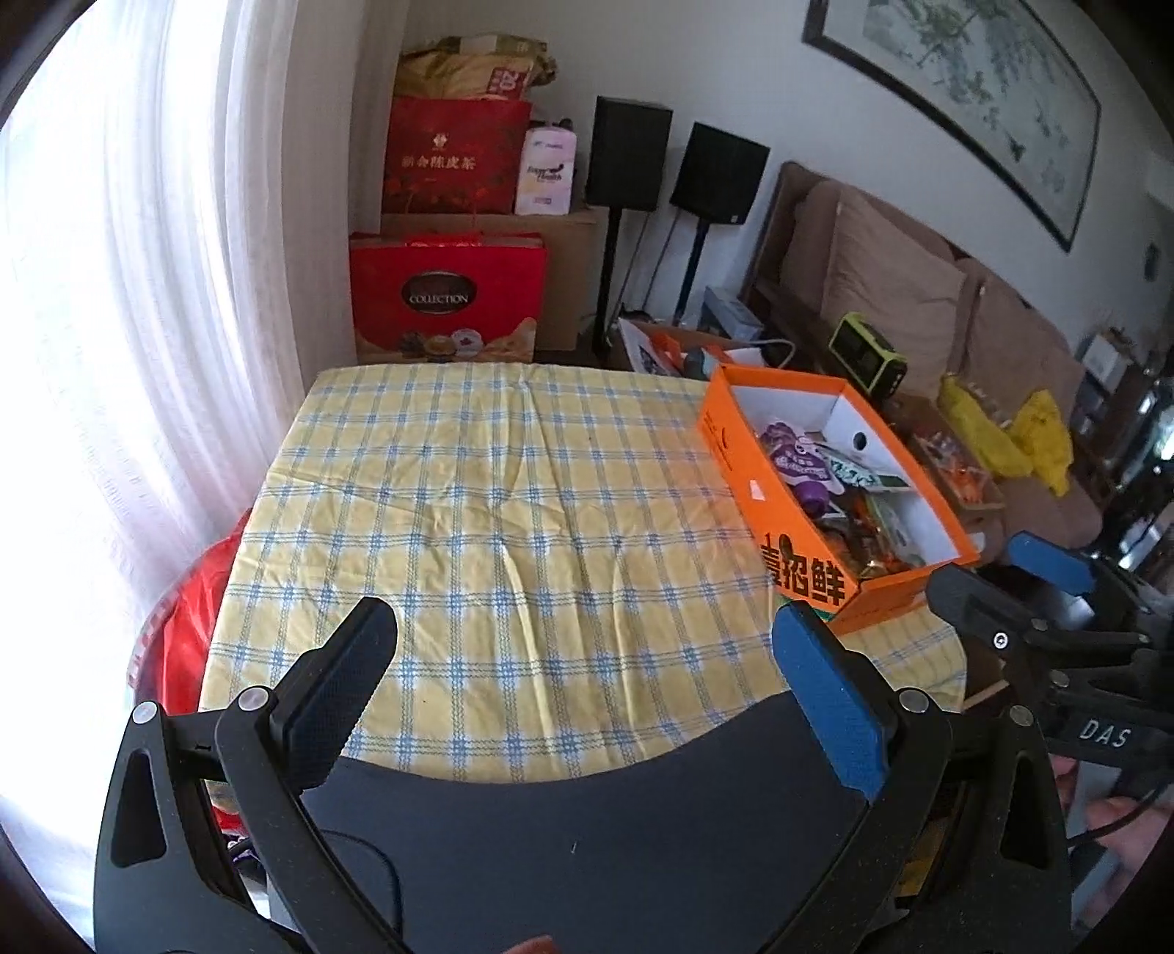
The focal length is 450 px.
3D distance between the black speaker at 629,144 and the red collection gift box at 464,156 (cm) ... 30.9
